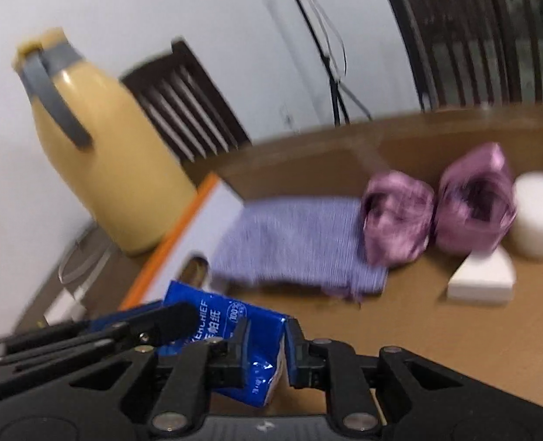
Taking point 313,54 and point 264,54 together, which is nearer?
point 264,54

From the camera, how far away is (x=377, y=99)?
5.423 feet

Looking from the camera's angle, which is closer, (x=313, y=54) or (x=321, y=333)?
(x=321, y=333)

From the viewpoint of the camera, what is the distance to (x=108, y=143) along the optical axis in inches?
12.89

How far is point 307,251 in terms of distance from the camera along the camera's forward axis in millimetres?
236

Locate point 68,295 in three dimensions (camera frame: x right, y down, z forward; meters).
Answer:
(-0.271, 0.094, 0.361)

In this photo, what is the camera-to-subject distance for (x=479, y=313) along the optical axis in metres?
0.164

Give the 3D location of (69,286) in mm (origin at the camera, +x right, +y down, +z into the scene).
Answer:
(-332, 101, 449)

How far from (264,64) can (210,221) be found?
1.339 metres

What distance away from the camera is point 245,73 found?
1.253 m

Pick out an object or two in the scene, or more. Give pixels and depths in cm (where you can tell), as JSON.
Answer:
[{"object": "open cardboard box", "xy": [308, 146]}, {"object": "blue tissue pack", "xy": [213, 320]}, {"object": "yellow jug", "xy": [99, 154], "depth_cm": 32.6}, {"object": "lavender knit cloth", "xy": [295, 245], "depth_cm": 24.1}, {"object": "white wedge", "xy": [480, 278], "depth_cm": 16.2}]

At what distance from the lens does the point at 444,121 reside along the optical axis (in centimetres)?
34.2

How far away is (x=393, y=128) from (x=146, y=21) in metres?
0.851

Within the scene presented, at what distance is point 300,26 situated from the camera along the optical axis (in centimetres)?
149.5

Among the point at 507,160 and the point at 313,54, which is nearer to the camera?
the point at 507,160

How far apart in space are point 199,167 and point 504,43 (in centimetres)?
115.7

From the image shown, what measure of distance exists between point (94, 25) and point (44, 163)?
1.350 ft

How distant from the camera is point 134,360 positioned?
0.078m
